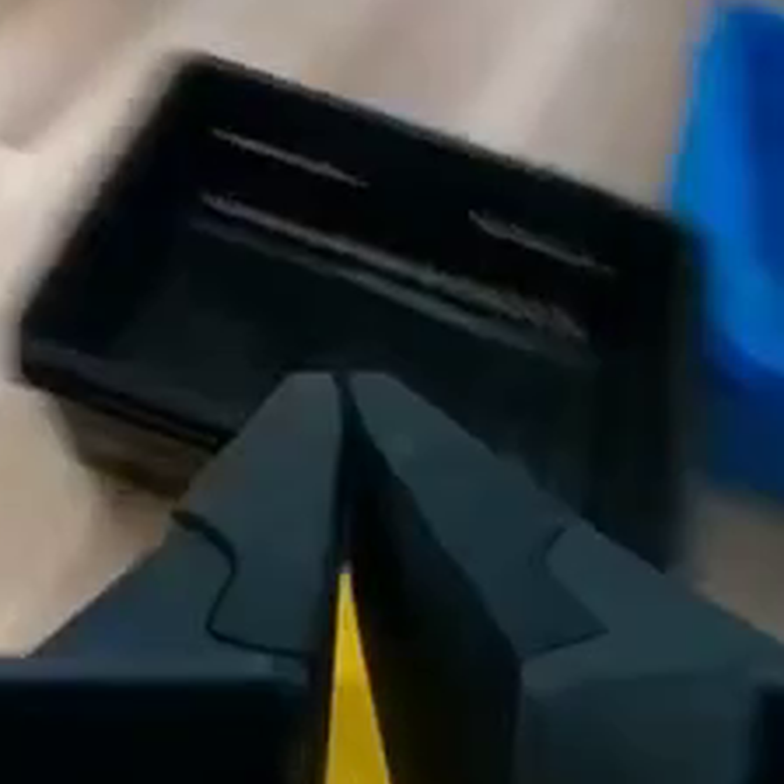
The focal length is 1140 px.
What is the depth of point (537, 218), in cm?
32.7
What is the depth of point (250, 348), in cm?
33.1
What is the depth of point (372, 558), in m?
0.087
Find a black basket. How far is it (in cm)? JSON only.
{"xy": [302, 236], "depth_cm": 35.5}
